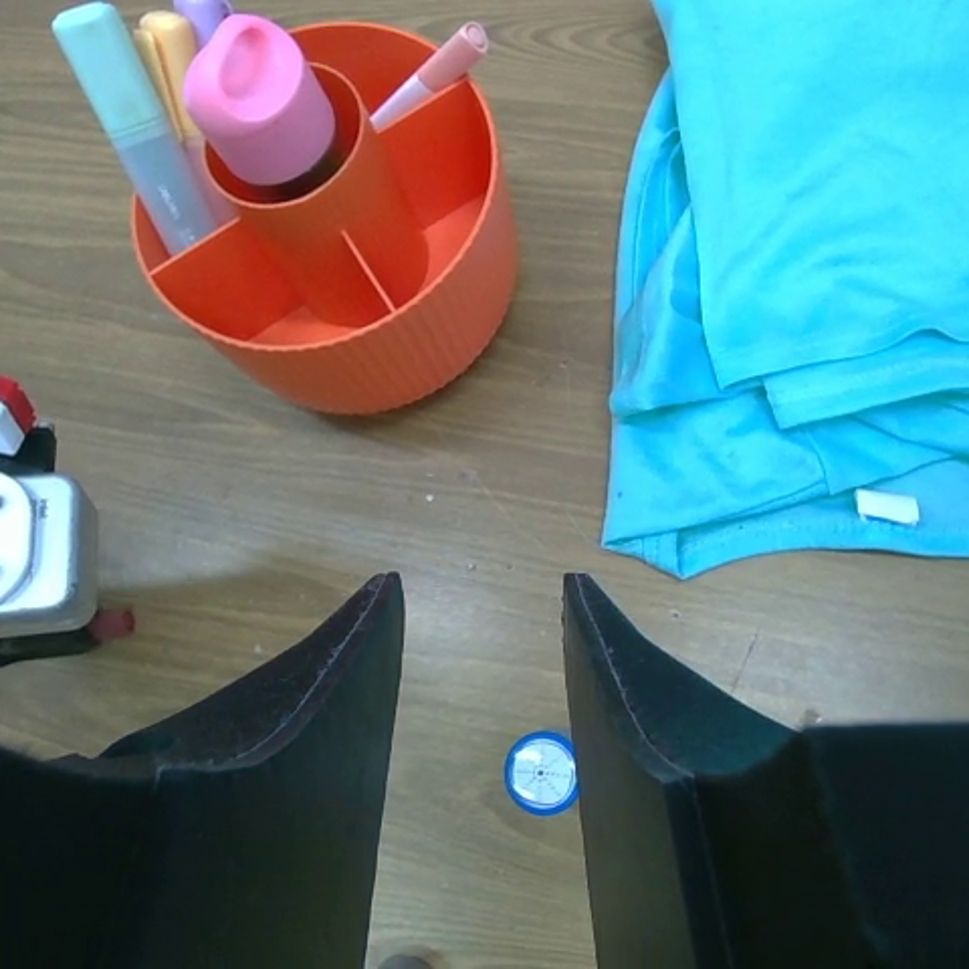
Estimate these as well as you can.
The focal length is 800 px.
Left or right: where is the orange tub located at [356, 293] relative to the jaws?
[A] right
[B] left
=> B
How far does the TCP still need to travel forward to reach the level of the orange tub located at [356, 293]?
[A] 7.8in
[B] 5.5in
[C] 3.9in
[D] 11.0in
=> A
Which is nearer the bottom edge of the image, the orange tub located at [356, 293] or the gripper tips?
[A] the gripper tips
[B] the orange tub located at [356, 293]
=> A
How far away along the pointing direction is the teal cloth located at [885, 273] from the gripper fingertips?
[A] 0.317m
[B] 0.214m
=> B
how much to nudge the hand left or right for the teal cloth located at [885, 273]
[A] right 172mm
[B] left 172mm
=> A
